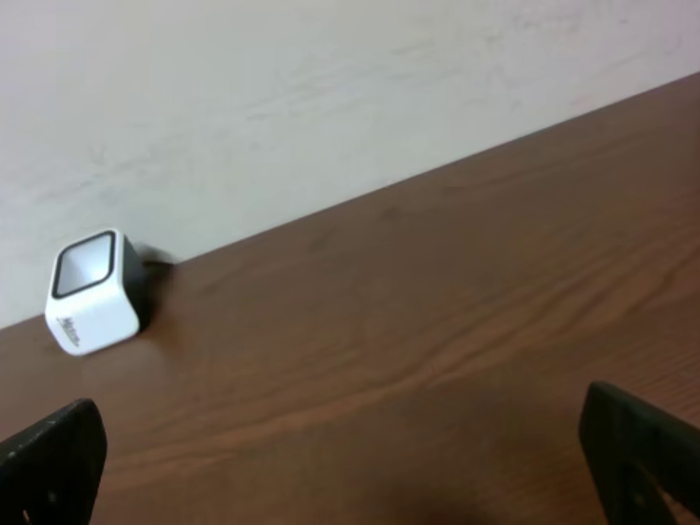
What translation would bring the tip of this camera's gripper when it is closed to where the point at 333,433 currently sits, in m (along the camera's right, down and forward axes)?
(-0.007, 0.076, 0.211)

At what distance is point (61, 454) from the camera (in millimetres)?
79

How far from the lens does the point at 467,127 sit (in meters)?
0.586

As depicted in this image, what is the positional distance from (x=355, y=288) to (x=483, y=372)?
0.158 metres

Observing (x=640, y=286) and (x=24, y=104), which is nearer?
(x=640, y=286)

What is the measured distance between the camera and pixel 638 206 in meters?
0.406

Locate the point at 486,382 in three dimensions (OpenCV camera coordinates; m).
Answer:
(0.086, 0.076, 0.301)

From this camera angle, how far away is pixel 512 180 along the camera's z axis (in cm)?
51.3

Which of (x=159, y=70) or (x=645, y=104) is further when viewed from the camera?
(x=645, y=104)

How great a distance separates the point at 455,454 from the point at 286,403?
0.129 m

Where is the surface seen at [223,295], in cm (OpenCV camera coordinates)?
(-13.6, 3.5, 50.4)

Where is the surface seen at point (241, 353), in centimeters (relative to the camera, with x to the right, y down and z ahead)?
(-9.5, 7.9, 40.8)

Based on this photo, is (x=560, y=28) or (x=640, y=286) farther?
(x=560, y=28)

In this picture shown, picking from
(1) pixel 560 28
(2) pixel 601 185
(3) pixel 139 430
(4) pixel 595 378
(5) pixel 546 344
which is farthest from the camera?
(1) pixel 560 28

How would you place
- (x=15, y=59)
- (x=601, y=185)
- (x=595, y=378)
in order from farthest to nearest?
(x=15, y=59), (x=601, y=185), (x=595, y=378)

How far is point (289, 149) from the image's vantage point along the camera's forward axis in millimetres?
570

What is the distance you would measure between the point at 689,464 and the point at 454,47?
0.549 meters

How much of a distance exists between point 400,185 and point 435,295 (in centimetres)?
23.9

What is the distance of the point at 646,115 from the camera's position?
54.0 centimetres

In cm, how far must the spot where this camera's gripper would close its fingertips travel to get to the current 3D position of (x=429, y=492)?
18.7

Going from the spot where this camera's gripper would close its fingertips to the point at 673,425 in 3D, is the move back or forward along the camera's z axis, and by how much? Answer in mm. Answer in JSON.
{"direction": "back", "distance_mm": 20}

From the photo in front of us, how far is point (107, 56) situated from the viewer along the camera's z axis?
0.497 meters

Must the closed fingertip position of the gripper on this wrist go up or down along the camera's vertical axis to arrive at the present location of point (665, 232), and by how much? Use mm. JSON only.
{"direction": "up", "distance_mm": 57}

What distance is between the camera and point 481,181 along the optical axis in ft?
1.746

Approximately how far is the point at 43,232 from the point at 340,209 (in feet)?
1.233

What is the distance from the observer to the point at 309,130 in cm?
56.3

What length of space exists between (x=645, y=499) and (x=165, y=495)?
0.303 meters
